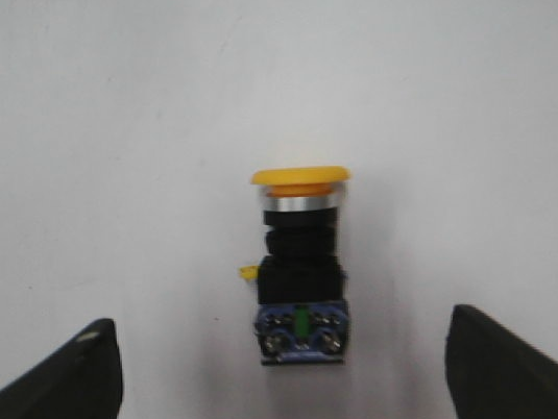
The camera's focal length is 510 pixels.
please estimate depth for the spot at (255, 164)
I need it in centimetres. 21 cm
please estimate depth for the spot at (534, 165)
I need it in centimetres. 21 cm
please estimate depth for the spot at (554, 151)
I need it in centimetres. 21 cm
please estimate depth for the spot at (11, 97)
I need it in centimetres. 22 cm
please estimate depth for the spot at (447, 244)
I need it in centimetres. 21 cm
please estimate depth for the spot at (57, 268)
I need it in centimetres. 22 cm
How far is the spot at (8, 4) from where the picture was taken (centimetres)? 21 cm
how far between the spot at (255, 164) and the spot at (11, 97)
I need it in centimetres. 11 cm
